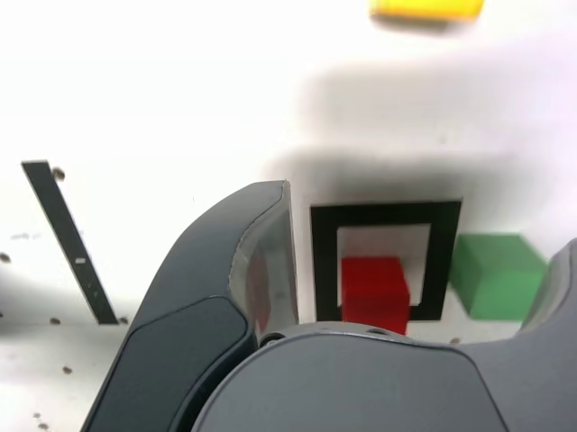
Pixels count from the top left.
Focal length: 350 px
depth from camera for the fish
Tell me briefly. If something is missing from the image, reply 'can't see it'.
can't see it
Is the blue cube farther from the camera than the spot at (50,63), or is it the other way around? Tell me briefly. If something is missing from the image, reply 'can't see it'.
can't see it
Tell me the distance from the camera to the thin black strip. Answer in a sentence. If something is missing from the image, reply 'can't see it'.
The camera depth at the thin black strip is 10.3 inches.
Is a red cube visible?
yes
